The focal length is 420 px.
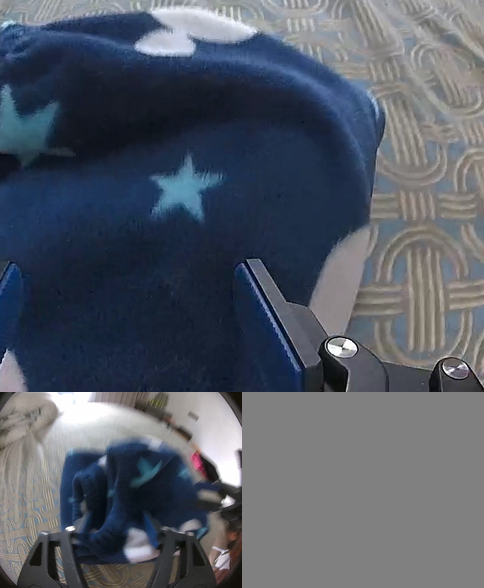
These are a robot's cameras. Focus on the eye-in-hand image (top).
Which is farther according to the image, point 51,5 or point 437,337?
point 51,5

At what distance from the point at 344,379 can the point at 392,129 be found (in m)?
0.217

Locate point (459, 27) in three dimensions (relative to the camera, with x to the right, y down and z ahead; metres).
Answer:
(0.217, -0.145, 0.330)

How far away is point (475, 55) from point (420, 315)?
0.237 metres

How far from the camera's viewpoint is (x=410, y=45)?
0.313 metres

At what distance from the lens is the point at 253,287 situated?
0.354ft

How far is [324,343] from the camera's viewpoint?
0.283 ft

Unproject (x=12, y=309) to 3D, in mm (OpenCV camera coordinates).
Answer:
(-60, 33, 96)

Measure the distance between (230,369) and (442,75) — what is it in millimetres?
280

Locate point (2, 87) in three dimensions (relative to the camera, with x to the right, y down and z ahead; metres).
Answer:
(-0.099, -0.045, 0.148)

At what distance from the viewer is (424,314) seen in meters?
0.198

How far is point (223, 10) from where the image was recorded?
1.103 feet

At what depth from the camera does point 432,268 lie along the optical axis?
0.211 metres

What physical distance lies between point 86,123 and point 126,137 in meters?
0.017

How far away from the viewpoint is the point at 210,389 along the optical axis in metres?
0.117

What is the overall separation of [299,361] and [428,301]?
0.151m

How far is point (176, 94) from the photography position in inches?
6.02

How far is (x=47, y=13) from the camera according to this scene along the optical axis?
33.8cm

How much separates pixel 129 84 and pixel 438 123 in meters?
0.219
